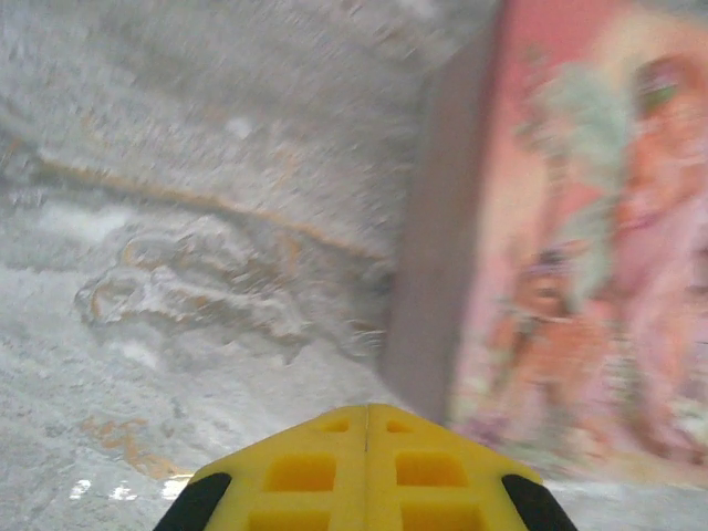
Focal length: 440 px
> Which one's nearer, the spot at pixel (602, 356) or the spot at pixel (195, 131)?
The spot at pixel (602, 356)
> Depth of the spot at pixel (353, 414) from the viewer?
8.5cm
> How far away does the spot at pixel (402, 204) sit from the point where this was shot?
22.7cm
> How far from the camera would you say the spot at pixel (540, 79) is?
14.6cm
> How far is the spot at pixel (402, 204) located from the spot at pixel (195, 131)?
10.7cm
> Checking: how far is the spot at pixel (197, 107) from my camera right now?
20.1cm
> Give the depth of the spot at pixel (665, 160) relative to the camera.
16.2cm
